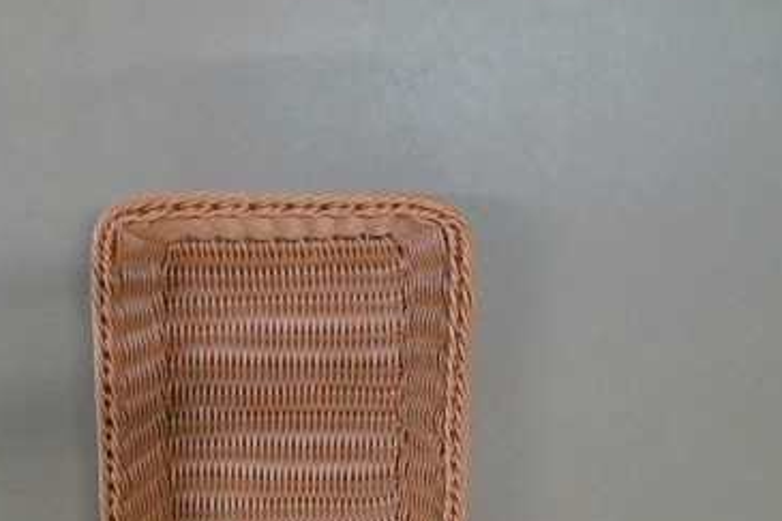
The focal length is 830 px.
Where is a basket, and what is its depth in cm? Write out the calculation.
Location: (281, 337)
Opposite edges: (99, 440), (463, 440)
Size in pixels = 463 - 99 = 364 px
Real size ≈ 23.9 cm
Depth = focal length · real size / size in pixels = 830 · 23.9 / 364 = 54.5 cm
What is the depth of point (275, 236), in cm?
57.5
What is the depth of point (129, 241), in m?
0.545
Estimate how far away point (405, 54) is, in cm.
56.6
